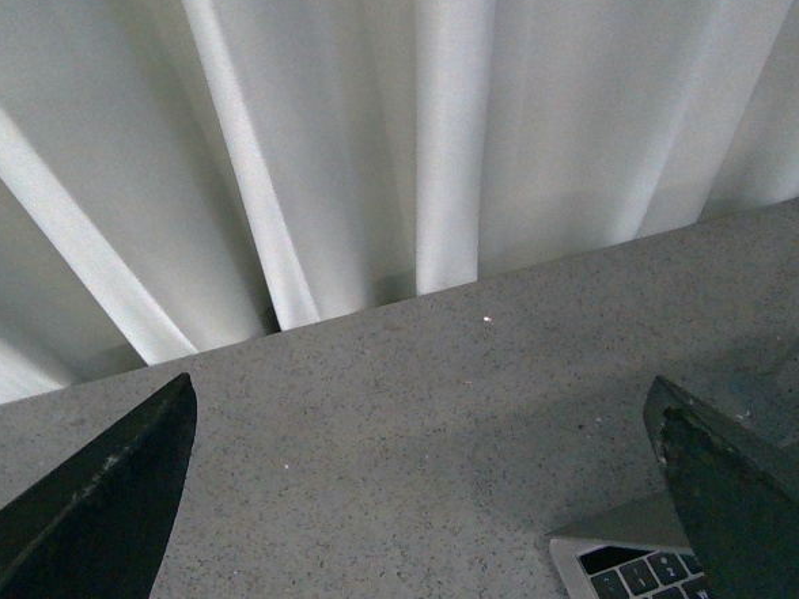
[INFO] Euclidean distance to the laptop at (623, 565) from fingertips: 0.303 m
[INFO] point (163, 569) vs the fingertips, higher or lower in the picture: lower
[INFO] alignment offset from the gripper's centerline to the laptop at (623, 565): right by 0.147 m, then down by 0.239 m
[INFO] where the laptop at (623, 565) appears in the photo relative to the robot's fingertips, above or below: below
